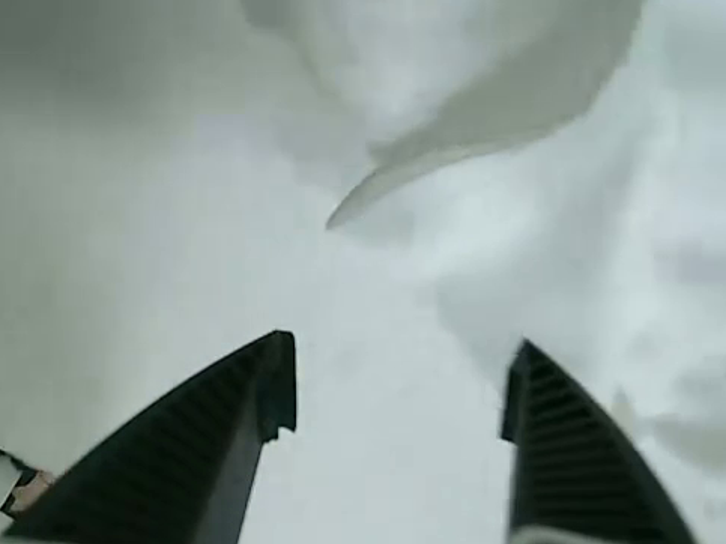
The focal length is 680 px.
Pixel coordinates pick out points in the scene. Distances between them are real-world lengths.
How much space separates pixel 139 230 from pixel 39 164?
2.8 centimetres

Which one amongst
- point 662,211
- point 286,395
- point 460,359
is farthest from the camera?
point 460,359

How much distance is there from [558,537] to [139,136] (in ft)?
0.41

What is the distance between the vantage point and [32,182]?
165mm

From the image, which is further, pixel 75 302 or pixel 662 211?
pixel 75 302

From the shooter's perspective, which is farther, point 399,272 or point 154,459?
point 399,272

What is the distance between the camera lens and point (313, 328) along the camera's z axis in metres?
0.18

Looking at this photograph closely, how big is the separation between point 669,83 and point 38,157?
14.3 centimetres

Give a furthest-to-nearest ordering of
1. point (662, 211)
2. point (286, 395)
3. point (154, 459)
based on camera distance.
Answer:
point (662, 211), point (286, 395), point (154, 459)

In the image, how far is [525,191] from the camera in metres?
0.15

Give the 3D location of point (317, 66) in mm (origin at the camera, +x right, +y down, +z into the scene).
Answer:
(-10, -44, 143)

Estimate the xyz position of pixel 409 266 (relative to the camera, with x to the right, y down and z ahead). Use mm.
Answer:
(12, -1, 169)

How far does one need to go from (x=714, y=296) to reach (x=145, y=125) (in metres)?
0.14

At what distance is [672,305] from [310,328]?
0.09 m

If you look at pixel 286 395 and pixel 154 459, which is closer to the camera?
pixel 154 459

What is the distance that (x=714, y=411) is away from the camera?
0.606ft

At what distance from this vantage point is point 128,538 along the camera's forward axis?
0.265 feet

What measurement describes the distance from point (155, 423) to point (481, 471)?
0.421ft

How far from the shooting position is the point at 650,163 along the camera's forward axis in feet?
0.49

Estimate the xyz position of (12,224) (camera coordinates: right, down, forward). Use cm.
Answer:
(-9.1, -1.2, 17.3)

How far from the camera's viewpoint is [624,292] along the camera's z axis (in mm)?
168

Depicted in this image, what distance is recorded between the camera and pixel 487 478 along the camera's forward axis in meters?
0.21

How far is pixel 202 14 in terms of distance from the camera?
0.14 metres
